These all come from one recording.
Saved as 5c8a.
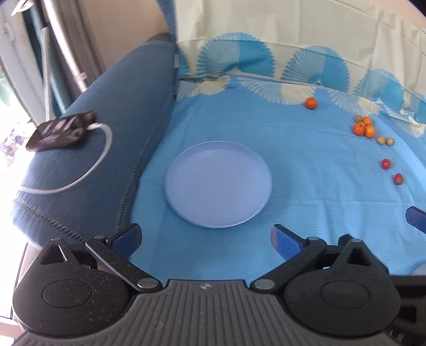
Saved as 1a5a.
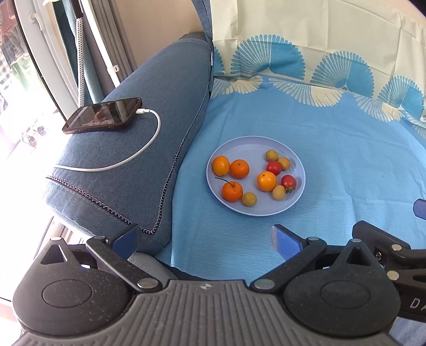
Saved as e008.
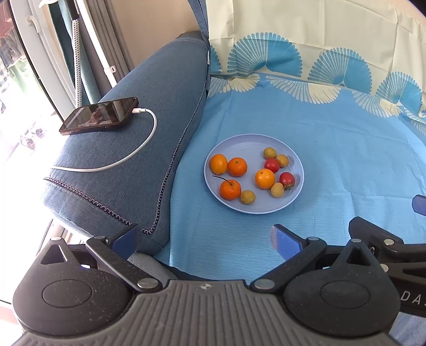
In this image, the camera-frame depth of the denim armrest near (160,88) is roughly 38.5 centimetres.
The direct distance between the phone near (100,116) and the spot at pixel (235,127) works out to 32.0 centimetres.
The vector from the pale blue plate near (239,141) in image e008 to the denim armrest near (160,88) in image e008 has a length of 21.2 centimetres.
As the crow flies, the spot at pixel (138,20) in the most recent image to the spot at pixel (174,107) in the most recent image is 72.1 centimetres.
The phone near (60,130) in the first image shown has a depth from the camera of 27.0 centimetres.
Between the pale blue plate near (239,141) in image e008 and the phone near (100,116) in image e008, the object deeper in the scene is the pale blue plate.
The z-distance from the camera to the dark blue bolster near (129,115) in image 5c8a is 36.1 centimetres.
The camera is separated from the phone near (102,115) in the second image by 30.0 centimetres.
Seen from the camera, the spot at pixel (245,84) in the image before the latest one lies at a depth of 61.4 centimetres.
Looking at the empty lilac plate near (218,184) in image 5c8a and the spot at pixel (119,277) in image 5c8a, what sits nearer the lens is the spot at pixel (119,277) in image 5c8a.
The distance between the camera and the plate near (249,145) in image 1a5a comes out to 43.8 centimetres.
